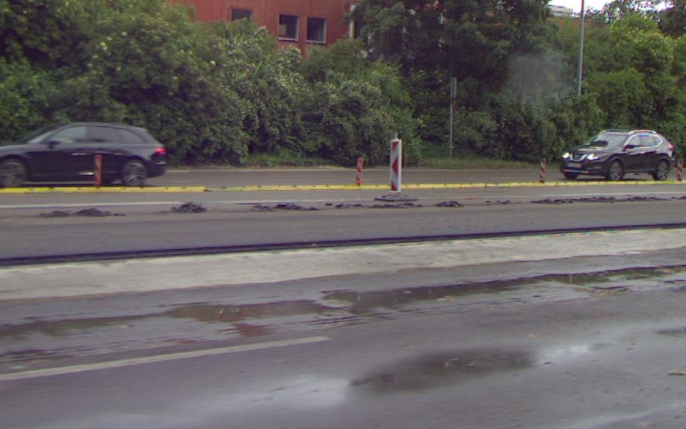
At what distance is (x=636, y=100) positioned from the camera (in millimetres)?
40547

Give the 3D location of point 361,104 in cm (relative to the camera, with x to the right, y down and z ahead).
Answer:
(61, -379, 3005)

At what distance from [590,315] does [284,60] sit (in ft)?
79.8

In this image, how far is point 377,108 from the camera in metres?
30.5

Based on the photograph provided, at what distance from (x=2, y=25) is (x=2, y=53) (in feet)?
3.59

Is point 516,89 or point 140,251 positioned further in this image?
point 516,89

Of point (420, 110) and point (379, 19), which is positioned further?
point (420, 110)

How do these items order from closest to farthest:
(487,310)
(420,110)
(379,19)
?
1. (487,310)
2. (379,19)
3. (420,110)

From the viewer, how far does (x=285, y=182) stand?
19.9 m

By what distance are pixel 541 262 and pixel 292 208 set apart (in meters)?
4.64

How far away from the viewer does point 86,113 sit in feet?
80.1

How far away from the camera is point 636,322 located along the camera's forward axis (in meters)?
7.26

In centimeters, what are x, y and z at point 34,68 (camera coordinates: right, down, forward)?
(-997, -450, 2546)

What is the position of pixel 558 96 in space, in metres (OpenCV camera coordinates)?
(9.06, -4.92, 36.97)

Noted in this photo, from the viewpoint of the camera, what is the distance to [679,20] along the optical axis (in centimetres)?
4922

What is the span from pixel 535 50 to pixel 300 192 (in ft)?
62.6

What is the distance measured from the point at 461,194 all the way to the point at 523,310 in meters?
11.3

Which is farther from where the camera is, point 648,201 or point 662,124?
point 662,124

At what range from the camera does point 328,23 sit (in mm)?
39249

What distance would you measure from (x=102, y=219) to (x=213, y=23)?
19.6 m

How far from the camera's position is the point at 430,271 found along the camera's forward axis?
9379 mm

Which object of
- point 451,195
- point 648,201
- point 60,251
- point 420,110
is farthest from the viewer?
point 420,110

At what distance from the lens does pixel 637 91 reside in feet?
133
